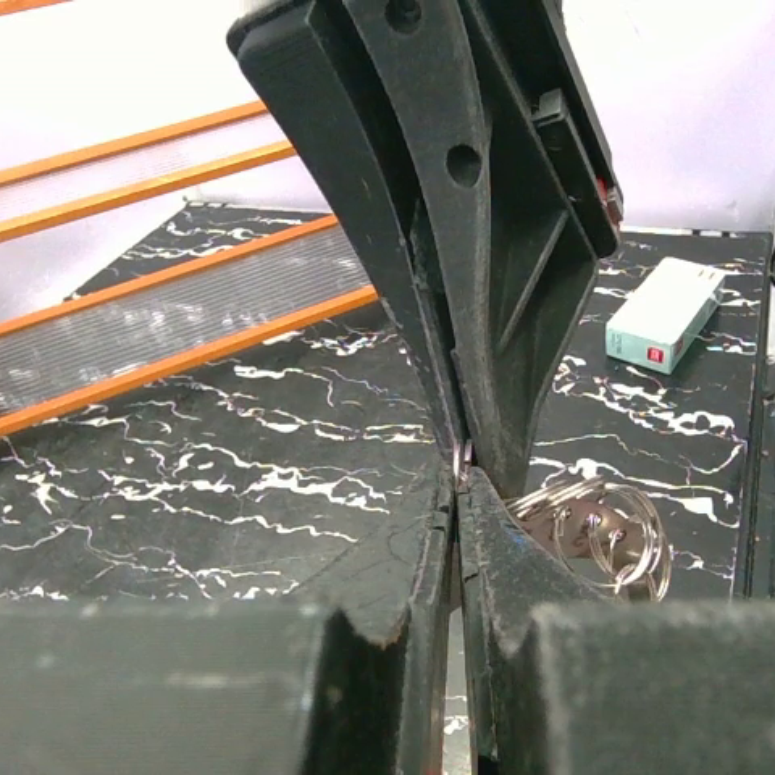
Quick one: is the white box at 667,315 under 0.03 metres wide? No.
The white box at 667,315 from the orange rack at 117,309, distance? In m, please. 0.536 metres.
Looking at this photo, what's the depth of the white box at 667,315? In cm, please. 54.8 centimetres.
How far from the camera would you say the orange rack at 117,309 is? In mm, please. 704 millimetres.
